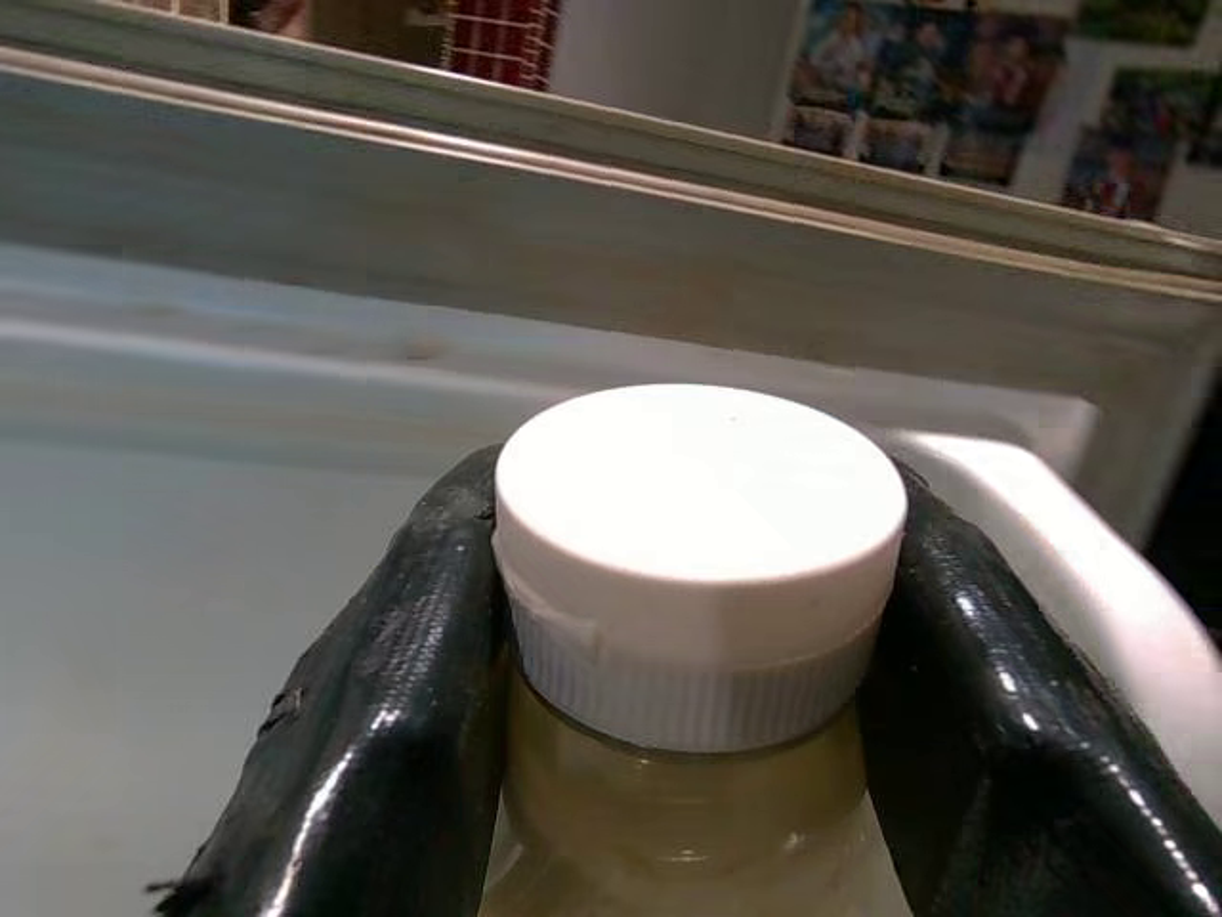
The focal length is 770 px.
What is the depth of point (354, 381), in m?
0.133
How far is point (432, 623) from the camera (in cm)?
6.2
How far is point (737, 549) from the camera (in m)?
0.061
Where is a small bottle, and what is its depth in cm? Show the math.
Position in the image: (697, 535)
Edges: (518, 651), (869, 651)
Apparent span = 869 - 518 = 351 px
True span ≈ 3.1 cm
Depth = focal length × true span / apparent span = 770 × 3.1 / 351 = 6.8 cm
